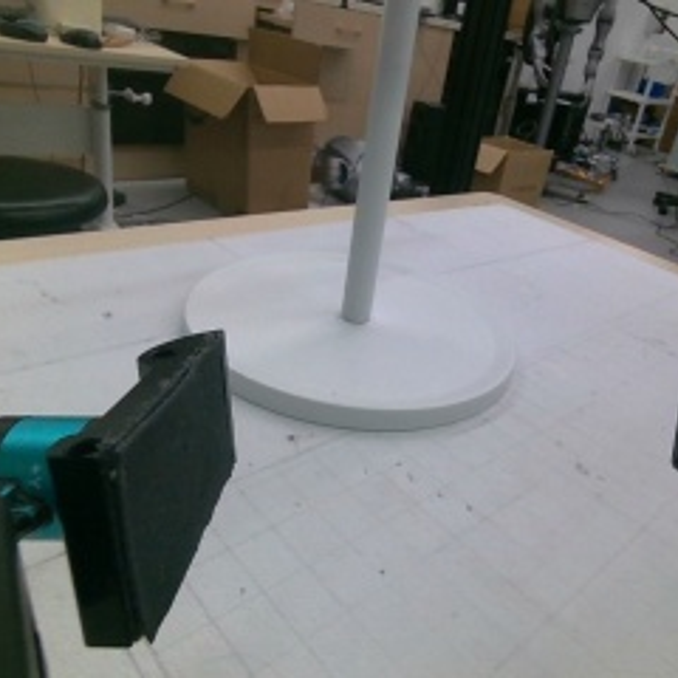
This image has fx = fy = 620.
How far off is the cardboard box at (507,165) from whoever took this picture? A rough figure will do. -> 269cm.
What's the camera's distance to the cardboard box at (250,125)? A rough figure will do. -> 219cm.
